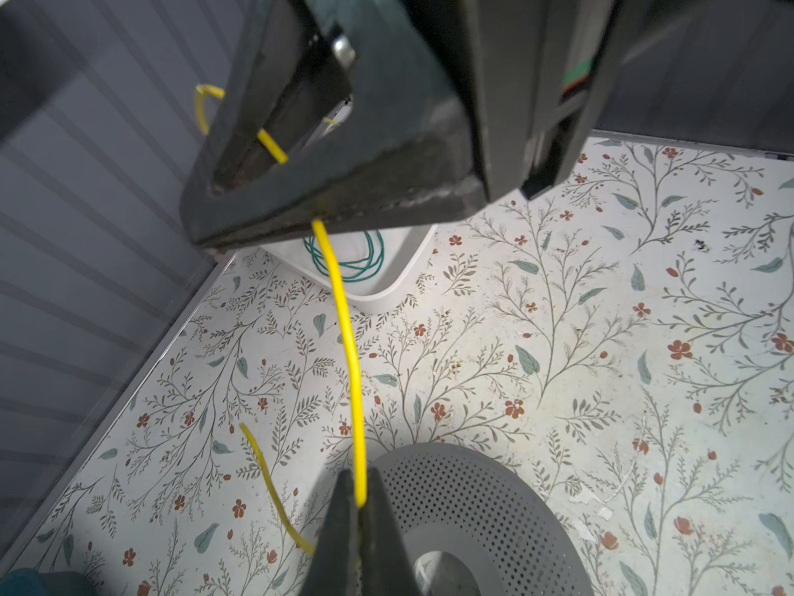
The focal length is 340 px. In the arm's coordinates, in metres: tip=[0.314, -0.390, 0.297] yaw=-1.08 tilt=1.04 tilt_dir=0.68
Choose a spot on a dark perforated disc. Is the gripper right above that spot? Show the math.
Dark perforated disc: at (468, 511)
Going straight down, the gripper lands at: (435, 507)
Gap right in the picture ≈ 0.025 m
Gap up in the picture ≈ -0.003 m
Picture right, in the arm's axes = (cos(yaw), sin(yaw)) = (cos(-1.08), sin(-1.08)) = (0.471, -0.882)
Picture up, in the arm's axes = (-sin(yaw), cos(yaw)) = (0.882, 0.471)
Move = gap right · picture right + gap up · picture up = 0.025 · (0.471, -0.882) + (-0.003) · (0.882, 0.471) = (0.009, -0.023) m
Target = tip + move = (0.314, -0.390) + (0.009, -0.023) = (0.323, -0.413) m
Length of the move = √(0.009² + (-0.023)²) = 0.025 m
Lined up (within 0.02 m)? 0.025 ≥ 0.02, so no
